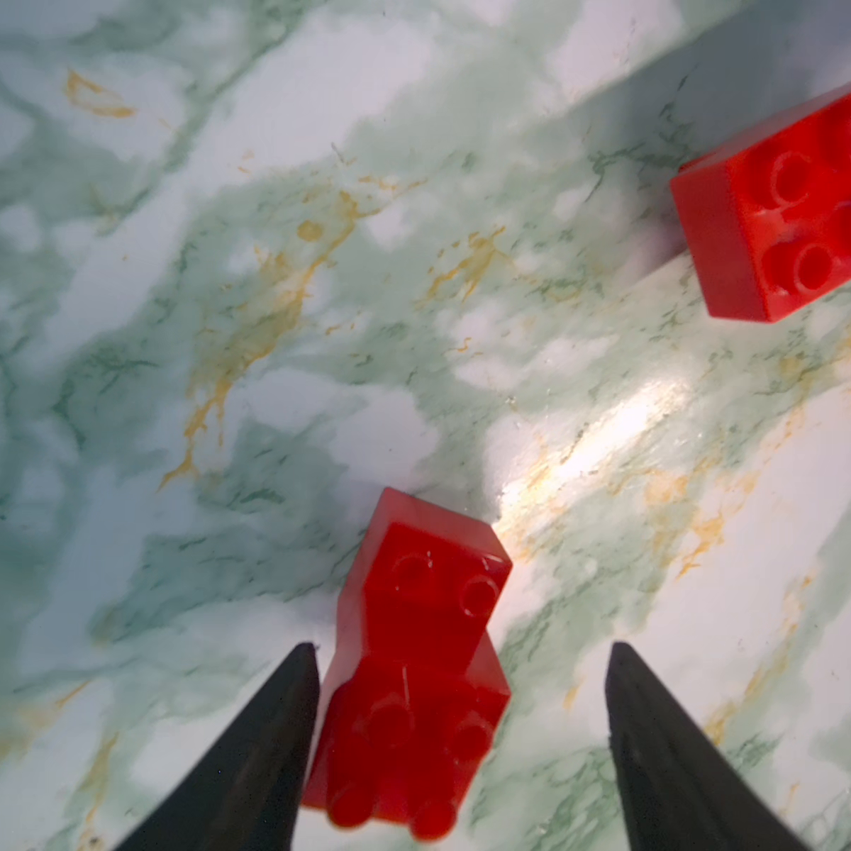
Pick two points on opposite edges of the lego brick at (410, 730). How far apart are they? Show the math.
True size ≈ 3.0 cm
Opposite edges: (325, 715), (490, 745)
Size in pixels = √((490 − 325)² + (745 − 715)²) = 168 px
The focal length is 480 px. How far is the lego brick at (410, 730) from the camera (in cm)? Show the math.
Distance = focal length × true size / size in pixels = 480 × 3.0 / 168 = 8.6 cm
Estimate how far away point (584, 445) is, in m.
0.132
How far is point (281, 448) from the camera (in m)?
0.114
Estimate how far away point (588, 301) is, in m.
0.125
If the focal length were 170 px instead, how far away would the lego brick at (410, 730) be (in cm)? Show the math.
Distance = focal length × true size / size in pixels = 170 × 3.0 / 168 = 3.0 cm
